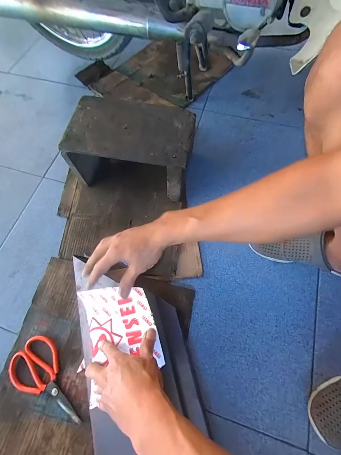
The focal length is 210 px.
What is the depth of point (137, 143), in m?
0.48
